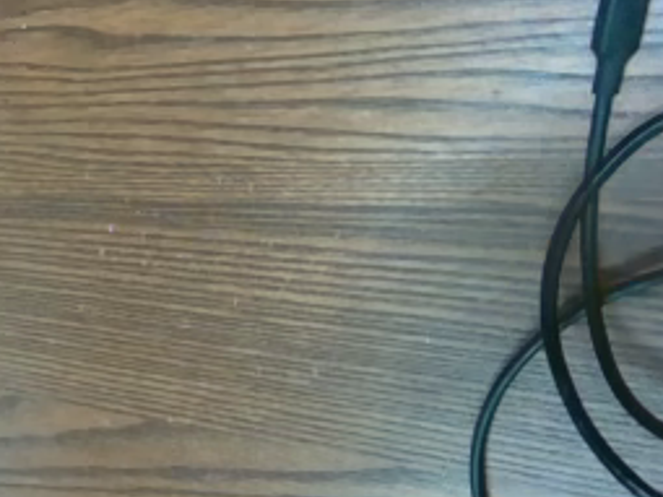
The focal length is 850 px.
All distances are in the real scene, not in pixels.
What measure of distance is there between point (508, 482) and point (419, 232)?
3.39 inches

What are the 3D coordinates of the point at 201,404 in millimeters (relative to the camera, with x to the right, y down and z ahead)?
(-51, 61, 325)

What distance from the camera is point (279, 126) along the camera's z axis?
292 millimetres

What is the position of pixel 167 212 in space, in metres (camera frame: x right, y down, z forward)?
(-0.062, -0.014, 0.315)

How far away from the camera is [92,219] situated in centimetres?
32.8

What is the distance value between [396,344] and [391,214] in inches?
1.73

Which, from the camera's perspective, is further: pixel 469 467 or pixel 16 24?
pixel 16 24

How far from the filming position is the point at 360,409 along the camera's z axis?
0.301 metres

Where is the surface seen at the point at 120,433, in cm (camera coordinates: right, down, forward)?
(-8.8, 7.8, 34.4)

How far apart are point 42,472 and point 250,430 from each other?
0.377 ft

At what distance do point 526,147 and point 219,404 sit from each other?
0.476 feet

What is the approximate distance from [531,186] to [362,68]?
6.3 centimetres

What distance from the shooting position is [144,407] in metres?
0.336

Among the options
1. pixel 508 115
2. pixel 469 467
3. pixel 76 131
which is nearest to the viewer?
pixel 508 115

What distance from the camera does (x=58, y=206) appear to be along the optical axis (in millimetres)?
333

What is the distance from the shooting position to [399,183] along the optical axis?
28.2 centimetres

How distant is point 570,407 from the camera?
26.7cm

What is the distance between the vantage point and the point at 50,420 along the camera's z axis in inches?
14.06

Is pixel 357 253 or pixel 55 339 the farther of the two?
pixel 55 339

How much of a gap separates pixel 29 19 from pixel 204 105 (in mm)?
86

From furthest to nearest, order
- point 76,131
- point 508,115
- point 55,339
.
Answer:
1. point 55,339
2. point 76,131
3. point 508,115

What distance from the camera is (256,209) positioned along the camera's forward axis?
0.989 feet

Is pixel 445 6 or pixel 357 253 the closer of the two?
pixel 445 6
